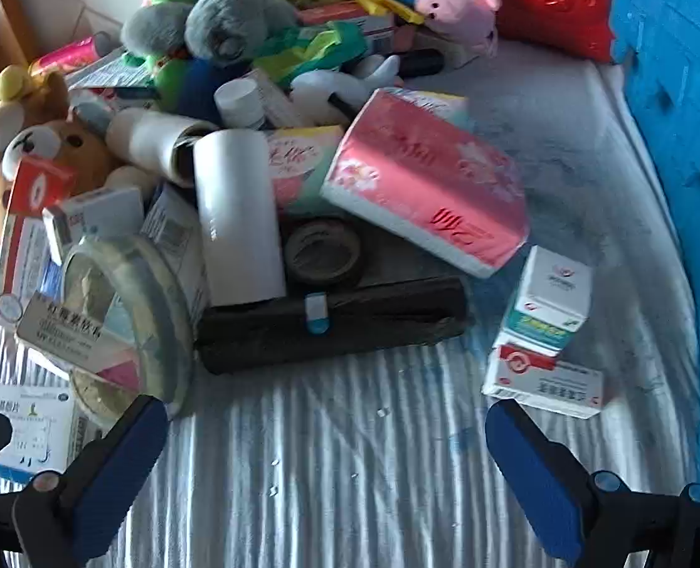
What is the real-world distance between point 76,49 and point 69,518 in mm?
842

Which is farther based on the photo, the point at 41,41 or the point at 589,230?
the point at 41,41

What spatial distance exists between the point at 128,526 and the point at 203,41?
363mm

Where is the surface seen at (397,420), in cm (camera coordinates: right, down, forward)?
(2.6, 7.2, 19.5)

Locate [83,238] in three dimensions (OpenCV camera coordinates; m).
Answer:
(-0.140, -0.025, 0.167)

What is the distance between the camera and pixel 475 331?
0.726 ft

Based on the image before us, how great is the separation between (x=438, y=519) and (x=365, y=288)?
12.8 centimetres

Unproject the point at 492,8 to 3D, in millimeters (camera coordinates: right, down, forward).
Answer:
(168, -312, 334)

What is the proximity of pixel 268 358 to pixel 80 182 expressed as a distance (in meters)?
0.179

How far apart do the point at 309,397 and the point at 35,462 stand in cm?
18.2

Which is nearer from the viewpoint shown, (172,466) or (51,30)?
(172,466)

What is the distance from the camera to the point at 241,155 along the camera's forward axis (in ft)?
0.663

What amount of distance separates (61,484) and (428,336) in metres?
0.186

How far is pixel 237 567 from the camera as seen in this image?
0.493 ft

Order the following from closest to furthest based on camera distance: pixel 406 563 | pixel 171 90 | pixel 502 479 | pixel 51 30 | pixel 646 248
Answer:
pixel 406 563 < pixel 502 479 < pixel 646 248 < pixel 171 90 < pixel 51 30

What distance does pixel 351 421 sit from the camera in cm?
19.5

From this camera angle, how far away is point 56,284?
0.628ft

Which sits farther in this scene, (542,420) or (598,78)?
(598,78)

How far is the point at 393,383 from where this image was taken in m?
0.206

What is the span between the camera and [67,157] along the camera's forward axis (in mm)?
210

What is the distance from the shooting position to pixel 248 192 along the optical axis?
0.204 metres

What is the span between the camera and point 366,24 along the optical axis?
0.354 m

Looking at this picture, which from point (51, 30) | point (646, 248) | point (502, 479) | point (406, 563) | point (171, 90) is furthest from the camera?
point (51, 30)
